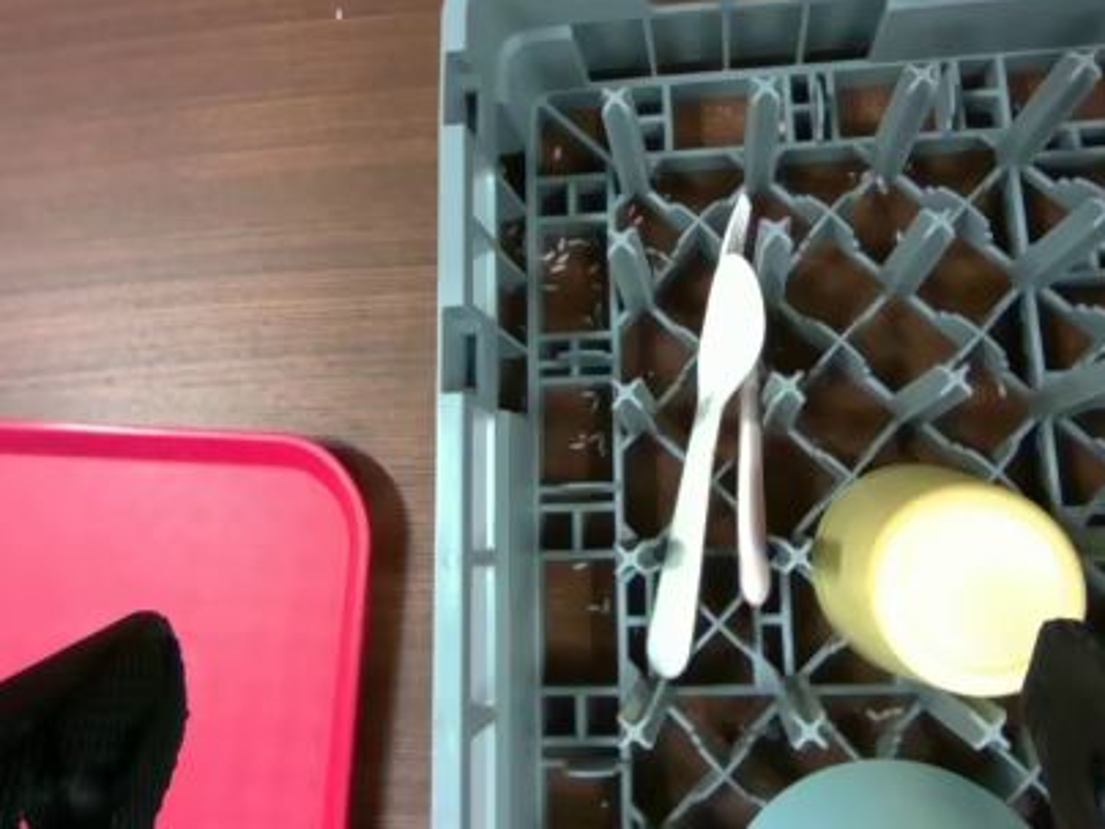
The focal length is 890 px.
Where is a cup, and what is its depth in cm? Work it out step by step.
Location: (944, 556)
Endpoints: (916, 676), (980, 481)
Size in the image = sqrt((980 - 916)**2 + (676 - 481)**2) = 205 px
Actual size ~ 5.6 cm
Distance from the camera = focal length * actual size / size in the image = 890 * 5.6 / 205 = 24.3 cm
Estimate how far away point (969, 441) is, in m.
0.35
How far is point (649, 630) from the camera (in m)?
0.33
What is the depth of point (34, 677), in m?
0.07
